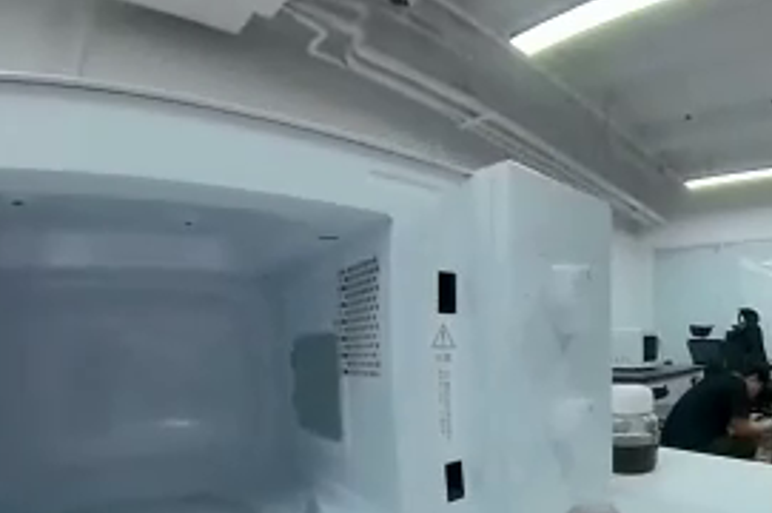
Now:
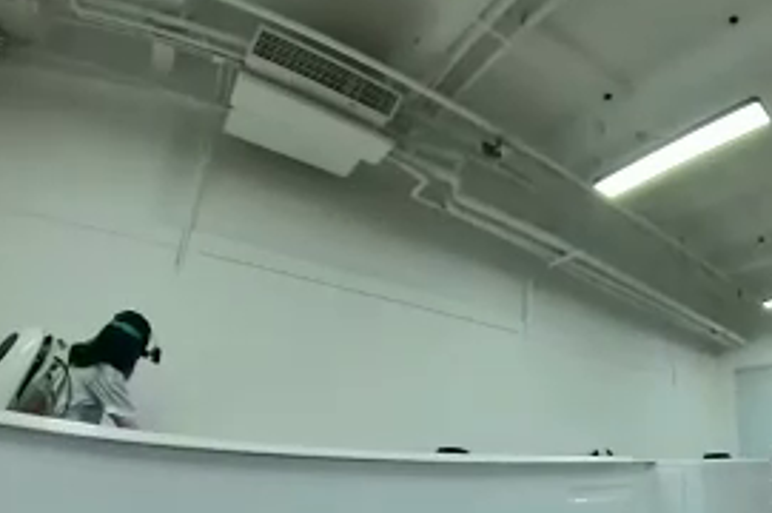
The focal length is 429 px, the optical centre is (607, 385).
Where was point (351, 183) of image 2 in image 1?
[244, 41]
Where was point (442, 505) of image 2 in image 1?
[232, 152]
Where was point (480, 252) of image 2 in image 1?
[383, 113]
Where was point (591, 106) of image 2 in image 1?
out of view
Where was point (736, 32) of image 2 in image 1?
out of view
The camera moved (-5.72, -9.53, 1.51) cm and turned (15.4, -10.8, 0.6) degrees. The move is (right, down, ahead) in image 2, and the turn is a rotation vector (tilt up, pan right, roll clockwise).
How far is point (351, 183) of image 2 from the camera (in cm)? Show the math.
In image 1: (244, 41)
Lens distortion: too large to triangulate
Depth by eye ≈ 249.7 cm
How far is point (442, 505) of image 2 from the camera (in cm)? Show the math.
In image 1: (232, 152)
Lens distortion: too large to triangulate
Depth by eye ≈ 15.3 cm
